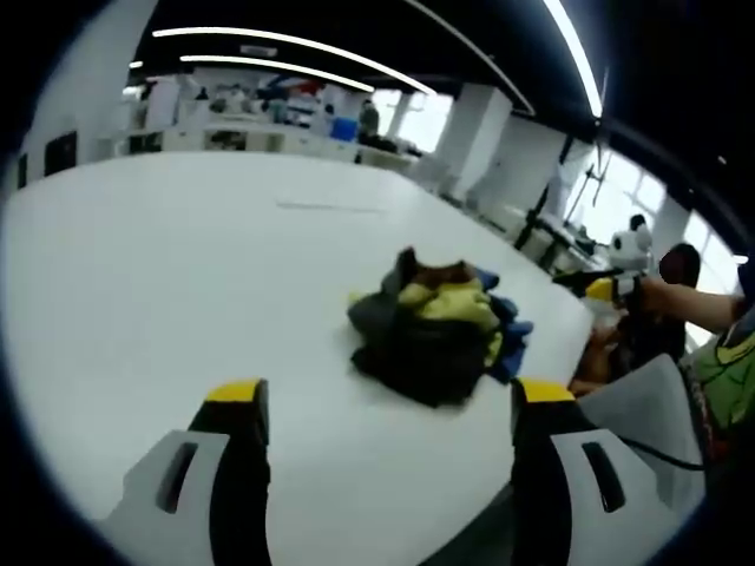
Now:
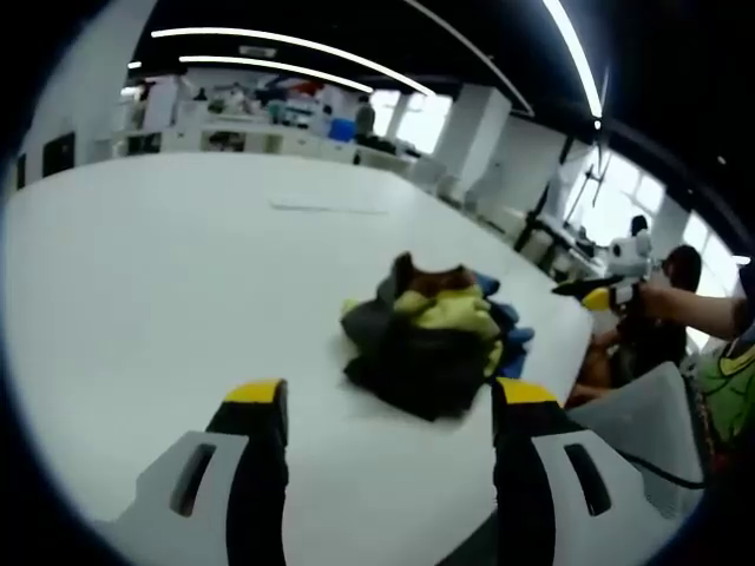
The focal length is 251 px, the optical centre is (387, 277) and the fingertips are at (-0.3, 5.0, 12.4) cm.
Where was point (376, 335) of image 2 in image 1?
[382, 326]
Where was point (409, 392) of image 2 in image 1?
[414, 380]
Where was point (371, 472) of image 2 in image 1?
[376, 457]
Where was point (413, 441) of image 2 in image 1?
[417, 428]
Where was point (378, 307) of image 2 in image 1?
[383, 299]
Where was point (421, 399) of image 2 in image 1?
[425, 387]
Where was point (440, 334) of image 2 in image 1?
[443, 325]
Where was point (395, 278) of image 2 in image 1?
[399, 272]
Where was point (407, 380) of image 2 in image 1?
[412, 368]
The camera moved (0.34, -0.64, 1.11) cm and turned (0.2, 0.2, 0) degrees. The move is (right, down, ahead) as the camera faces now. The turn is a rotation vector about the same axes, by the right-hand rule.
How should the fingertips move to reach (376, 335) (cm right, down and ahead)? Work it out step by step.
In image 1: (382, 326)
Lens distortion: small
Without the rotation = (382, 326) rotated by (-0.2, -0.2, 0) degrees = (381, 327)
Disparity in y = 327 - 335 = -8 px, too small to triangulate
Estimated depth: about 21.5 cm
Right of the camera = (x - centre x) * depth / focal length = (376 - 387) * 21.5 / 251 = -0.9 cm
Down from the camera = (y - centre y) * depth / focal length = (335 - 277) * 21.5 / 251 = 5.0 cm
From the fingertips = (right, down, depth) - fingertips = (-0.9, 5.0, 21.5) - (-0.3, 5.0, 12.4) = (-0.6, 0.0, 9.1) cm
Between the fingers? no
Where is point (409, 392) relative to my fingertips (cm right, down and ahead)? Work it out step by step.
In image 1: (414, 380)
Lens distortion: too large to triangulate
Estimated depth: about 20.7 cm
Right of the camera: about 2.0 cm
Down from the camera: about 10.2 cm
From the fingertips = (right, down, depth) - fingertips = (2.0, 10.2, 20.7) - (-0.3, 5.0, 12.4) = (2.3, 5.2, 8.3) cm
Between the fingers? no
